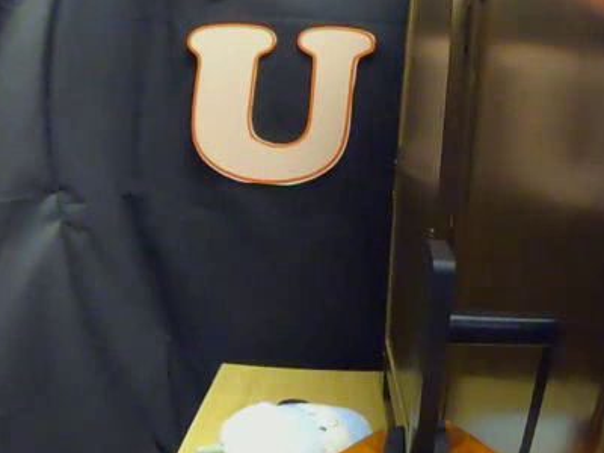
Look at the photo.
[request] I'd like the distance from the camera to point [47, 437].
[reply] 72.6cm
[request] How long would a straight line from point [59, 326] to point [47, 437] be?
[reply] 23.8cm
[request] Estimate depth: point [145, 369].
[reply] 94.0cm
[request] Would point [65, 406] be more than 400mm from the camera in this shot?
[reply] yes
